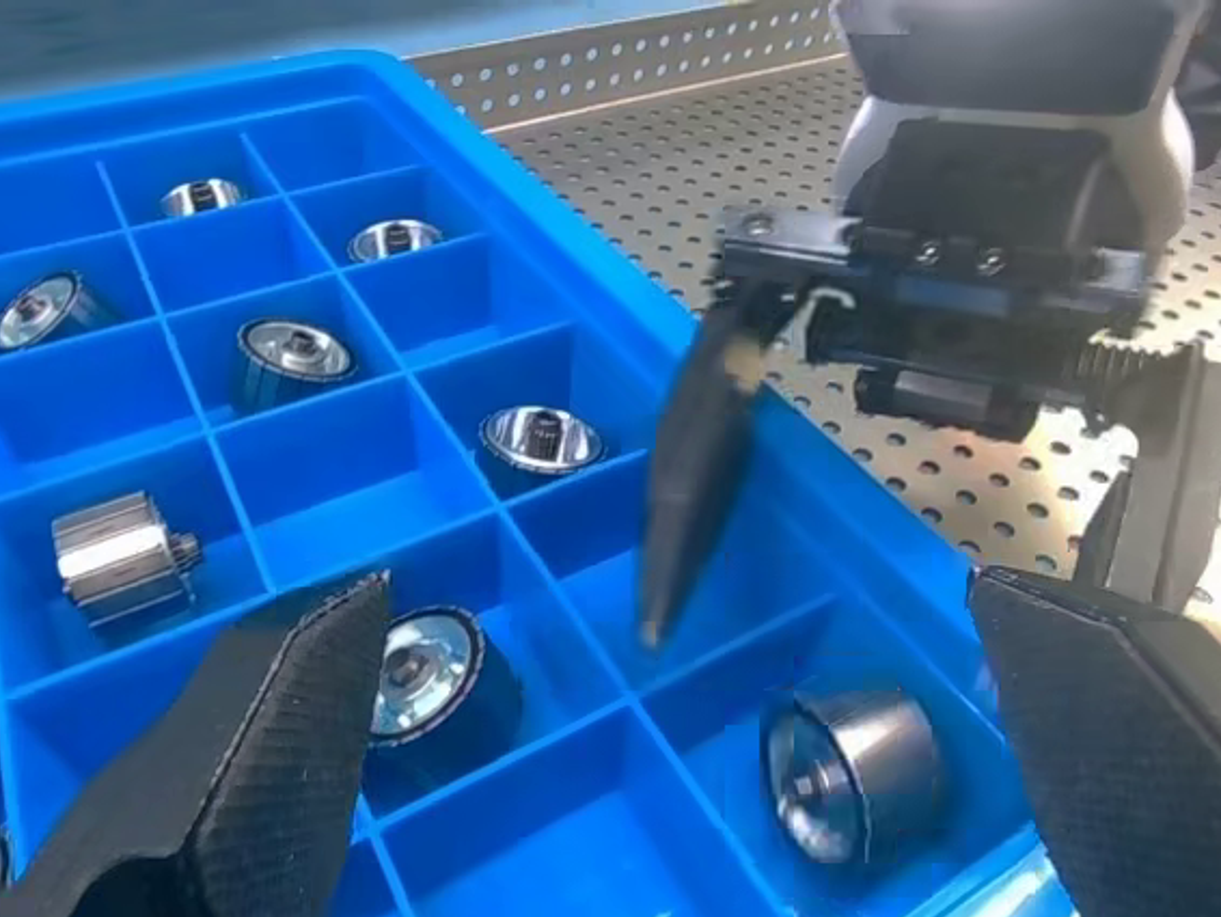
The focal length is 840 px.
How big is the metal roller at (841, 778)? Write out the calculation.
Actual size ≈ 3.5 cm
Endpoints: (767, 780), (944, 776)
Apparent size = sqrt((944 - 767)^2 + (780 - 776)^2) = 177 px
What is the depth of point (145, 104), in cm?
29.3
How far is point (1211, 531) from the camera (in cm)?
12.6
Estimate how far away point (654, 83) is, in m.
0.482
